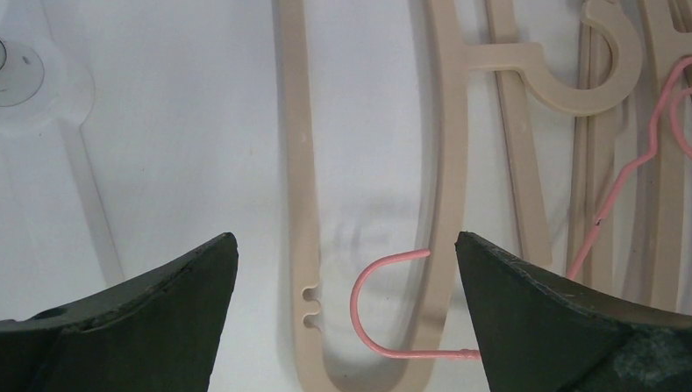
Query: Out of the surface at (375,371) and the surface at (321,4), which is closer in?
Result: The surface at (375,371)
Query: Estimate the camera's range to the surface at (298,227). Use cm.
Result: 22.9 centimetres
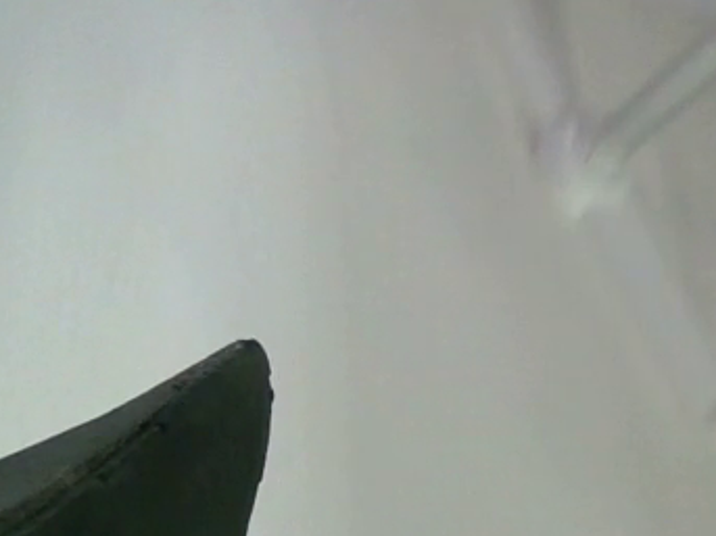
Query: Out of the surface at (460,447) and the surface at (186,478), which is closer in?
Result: The surface at (186,478)
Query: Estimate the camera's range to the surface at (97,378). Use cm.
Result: 38.9 centimetres
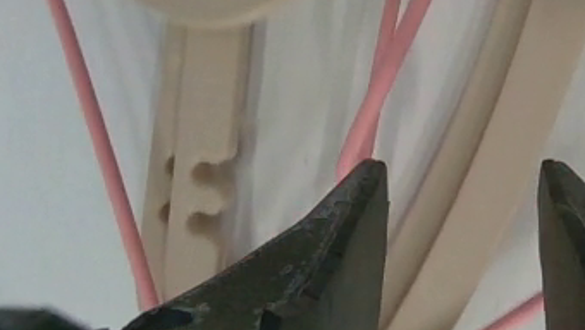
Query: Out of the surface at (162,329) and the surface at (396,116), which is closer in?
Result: The surface at (162,329)
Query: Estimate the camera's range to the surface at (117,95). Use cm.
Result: 24.3 centimetres
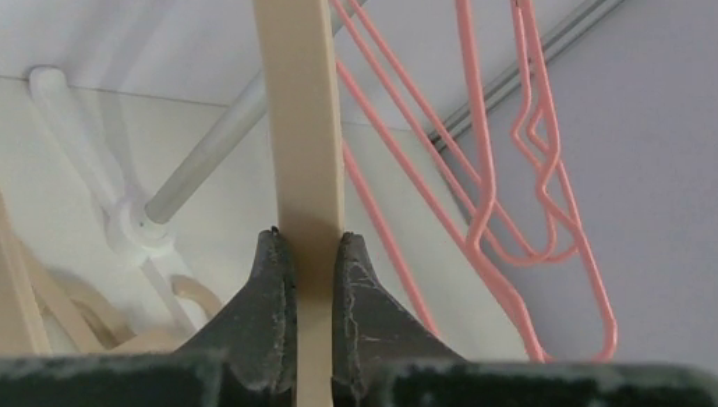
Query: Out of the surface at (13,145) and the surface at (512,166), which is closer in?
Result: The surface at (13,145)
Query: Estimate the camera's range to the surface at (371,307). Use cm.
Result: 9.6 centimetres
